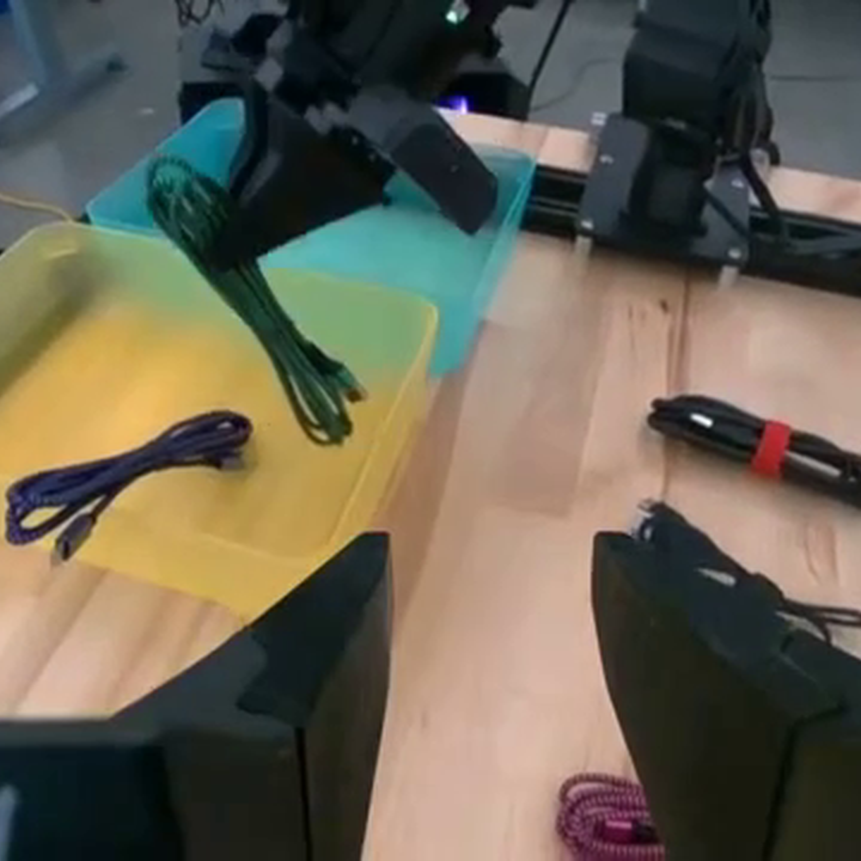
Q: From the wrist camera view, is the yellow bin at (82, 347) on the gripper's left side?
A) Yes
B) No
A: A
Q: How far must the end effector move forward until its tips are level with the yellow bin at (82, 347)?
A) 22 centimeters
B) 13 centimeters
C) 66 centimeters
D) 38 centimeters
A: D
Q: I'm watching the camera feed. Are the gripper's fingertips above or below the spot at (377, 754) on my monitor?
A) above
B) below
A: A
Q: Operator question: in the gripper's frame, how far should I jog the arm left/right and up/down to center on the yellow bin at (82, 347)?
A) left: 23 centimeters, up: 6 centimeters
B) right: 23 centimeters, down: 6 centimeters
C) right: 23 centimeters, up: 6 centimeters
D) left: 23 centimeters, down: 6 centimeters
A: D
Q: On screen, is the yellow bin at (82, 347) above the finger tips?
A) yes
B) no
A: A
